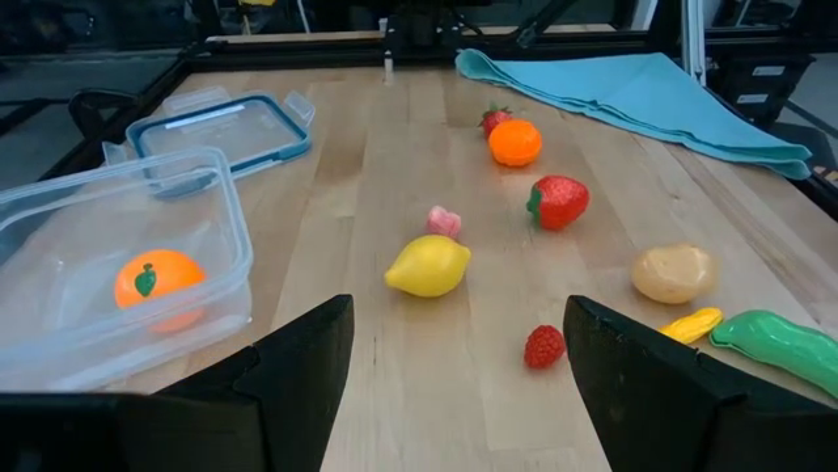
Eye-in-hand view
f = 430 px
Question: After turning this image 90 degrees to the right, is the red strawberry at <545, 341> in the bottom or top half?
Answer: bottom

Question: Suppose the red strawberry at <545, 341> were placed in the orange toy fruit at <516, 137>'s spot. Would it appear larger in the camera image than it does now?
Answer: no

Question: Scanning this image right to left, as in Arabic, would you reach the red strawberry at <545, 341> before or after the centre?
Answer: before

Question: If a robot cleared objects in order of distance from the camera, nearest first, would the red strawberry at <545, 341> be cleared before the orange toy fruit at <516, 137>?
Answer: yes

